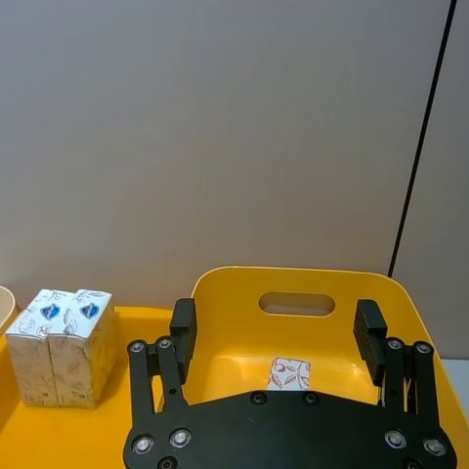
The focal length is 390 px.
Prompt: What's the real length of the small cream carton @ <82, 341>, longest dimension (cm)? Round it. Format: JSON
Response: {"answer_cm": 11}

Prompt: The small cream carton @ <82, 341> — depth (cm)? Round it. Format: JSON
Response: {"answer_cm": 33}

